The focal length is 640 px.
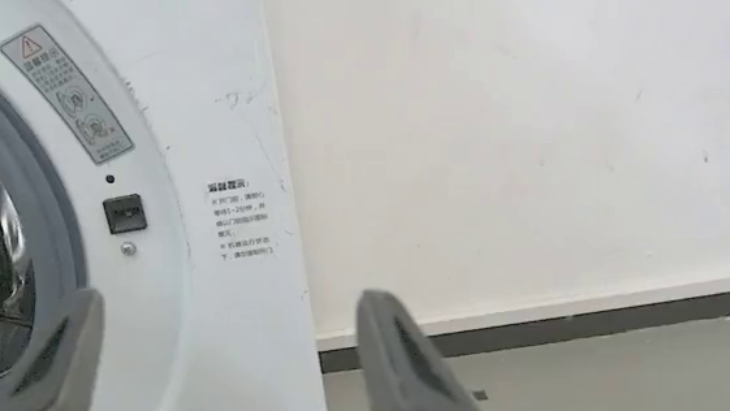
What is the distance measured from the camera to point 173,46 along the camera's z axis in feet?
1.02

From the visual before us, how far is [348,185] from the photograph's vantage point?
2.812 feet

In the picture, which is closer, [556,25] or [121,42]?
[121,42]

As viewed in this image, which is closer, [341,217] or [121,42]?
[121,42]

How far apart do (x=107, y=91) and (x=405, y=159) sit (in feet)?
1.83

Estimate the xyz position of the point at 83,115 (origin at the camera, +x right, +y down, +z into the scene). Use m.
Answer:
(-0.152, -0.051, 0.333)

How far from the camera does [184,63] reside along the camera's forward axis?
31.6cm

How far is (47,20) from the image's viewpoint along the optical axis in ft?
1.03

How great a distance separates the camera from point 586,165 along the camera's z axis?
0.90m

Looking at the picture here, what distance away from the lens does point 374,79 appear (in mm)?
818

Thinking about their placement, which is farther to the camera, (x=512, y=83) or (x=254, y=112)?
(x=512, y=83)

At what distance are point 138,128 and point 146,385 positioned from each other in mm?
170

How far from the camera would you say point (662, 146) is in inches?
35.82

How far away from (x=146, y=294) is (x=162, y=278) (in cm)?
1.5

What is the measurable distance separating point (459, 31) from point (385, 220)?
0.25m

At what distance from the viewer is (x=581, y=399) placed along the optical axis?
2.941 feet

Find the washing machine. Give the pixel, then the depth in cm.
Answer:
(195,70), 31.8 cm

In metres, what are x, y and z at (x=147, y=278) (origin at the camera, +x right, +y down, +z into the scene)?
(-0.130, 0.044, 0.368)
